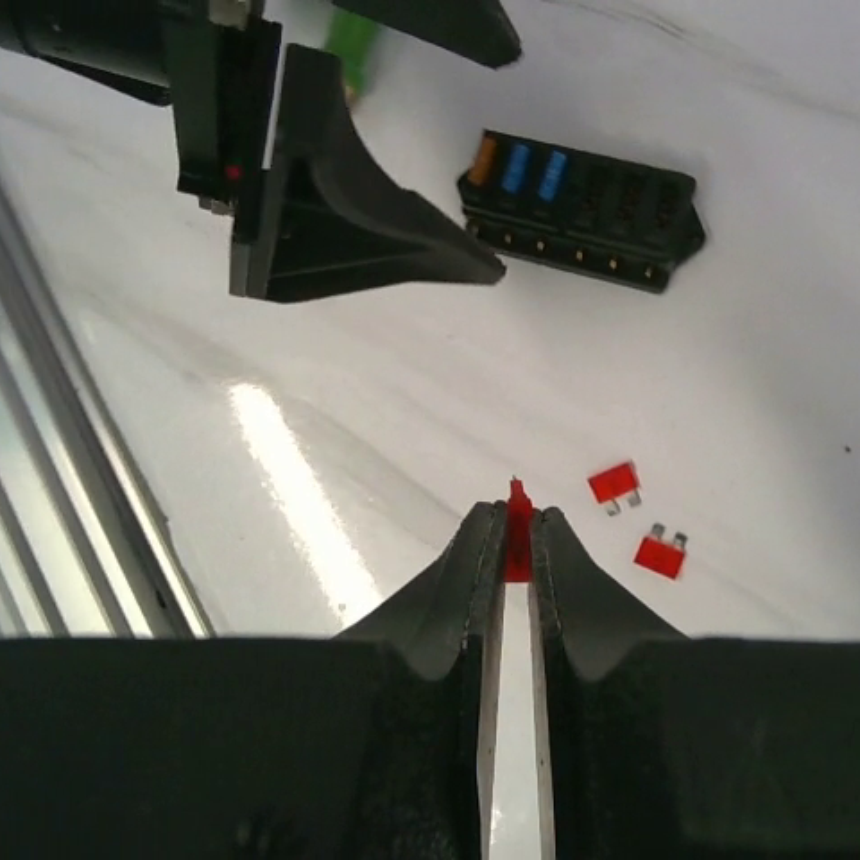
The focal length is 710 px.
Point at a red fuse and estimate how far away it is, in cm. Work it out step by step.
Pixel: (662, 556)
Edge pixels: (641, 541), (682, 559)
Size in pixels = sqrt((682 - 641)**2 + (559 - 541)**2) = 45 px
Physical size ~ 1.8 cm
Depth = focal length * physical size / size in pixels = 710 * 1.8 / 45 = 28.4 cm
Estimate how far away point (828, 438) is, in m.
0.290
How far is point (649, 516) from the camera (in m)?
0.299
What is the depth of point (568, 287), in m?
0.313
